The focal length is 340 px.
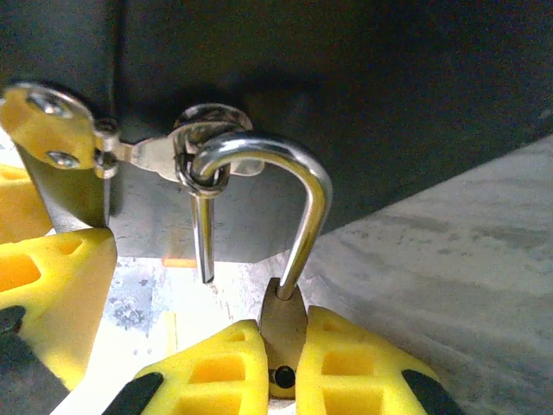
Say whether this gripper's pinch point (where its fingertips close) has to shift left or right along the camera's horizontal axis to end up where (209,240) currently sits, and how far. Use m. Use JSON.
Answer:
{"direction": "left", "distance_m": 0.018}

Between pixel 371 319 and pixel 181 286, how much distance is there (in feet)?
0.941

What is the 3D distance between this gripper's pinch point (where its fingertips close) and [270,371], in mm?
21

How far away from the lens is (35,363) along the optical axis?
6.4cm

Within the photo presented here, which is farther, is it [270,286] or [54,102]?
[270,286]

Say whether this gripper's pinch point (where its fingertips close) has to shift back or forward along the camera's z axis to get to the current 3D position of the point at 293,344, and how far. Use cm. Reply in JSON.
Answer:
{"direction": "back", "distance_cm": 1.8}

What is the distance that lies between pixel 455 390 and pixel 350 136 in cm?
5.9

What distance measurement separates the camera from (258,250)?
0.148m

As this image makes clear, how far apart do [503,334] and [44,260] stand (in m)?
0.106

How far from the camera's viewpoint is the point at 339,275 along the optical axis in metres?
0.113

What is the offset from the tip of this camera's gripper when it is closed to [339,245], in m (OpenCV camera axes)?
(0.020, -0.023, 0.021)

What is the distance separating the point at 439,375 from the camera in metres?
0.075

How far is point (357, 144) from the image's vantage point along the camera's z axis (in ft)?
0.237

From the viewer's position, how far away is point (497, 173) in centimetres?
6.9

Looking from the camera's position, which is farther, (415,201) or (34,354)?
(415,201)

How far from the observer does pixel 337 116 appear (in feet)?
0.210

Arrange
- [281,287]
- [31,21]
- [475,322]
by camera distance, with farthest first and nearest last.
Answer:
[281,287] > [475,322] > [31,21]

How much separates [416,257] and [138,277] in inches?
23.56

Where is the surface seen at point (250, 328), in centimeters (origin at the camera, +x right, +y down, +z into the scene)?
(-0.7, 3.0, 8.3)

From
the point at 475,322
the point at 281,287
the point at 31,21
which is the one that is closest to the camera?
the point at 31,21

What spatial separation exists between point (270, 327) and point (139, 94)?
0.060 meters

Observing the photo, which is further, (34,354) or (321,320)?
(321,320)

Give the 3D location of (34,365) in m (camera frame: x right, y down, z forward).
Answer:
(-0.047, 0.030, 0.064)

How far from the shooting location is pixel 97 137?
6.2 centimetres

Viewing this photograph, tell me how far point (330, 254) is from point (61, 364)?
0.082 metres

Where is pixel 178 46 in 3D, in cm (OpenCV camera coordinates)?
(-1.5, -2.4, 5.0)

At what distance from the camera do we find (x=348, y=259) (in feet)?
0.358
